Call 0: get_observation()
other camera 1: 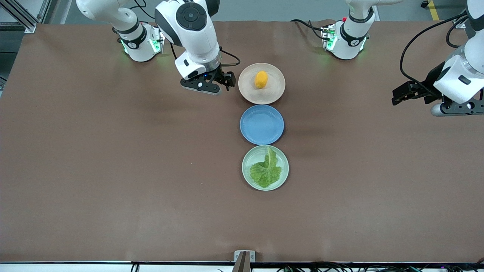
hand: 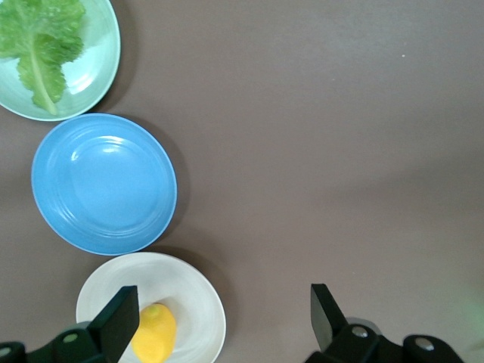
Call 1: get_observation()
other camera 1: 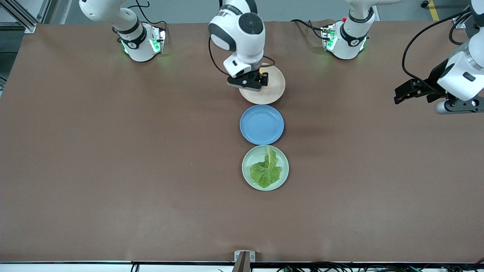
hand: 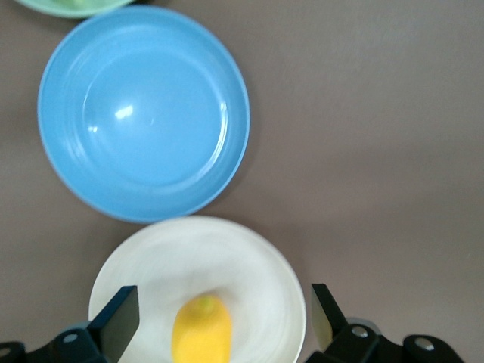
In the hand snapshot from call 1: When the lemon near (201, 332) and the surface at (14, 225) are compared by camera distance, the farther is the surface at (14, 225).
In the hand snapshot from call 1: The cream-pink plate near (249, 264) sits 12.0 in from the camera.
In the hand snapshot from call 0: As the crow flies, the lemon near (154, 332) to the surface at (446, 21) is 21.8 in.
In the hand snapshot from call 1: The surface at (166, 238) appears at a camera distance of 11.7 in.
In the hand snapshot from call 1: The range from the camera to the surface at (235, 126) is 11.2 in.
